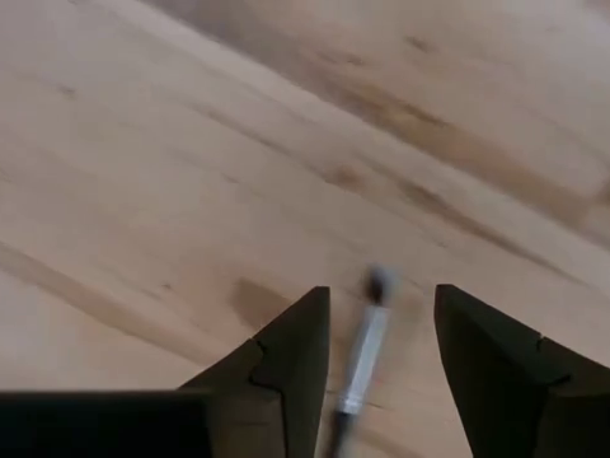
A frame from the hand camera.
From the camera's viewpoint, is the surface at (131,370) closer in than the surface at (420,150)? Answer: no
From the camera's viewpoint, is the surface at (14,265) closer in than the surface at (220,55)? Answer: no
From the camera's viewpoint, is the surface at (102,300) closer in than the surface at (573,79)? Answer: no
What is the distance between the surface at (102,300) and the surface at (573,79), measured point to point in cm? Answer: Estimated: 15.3 centimetres.
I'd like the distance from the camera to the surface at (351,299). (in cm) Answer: It's roughly 12.2 centimetres from the lens.
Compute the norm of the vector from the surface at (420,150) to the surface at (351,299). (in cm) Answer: I get 4.8 centimetres.
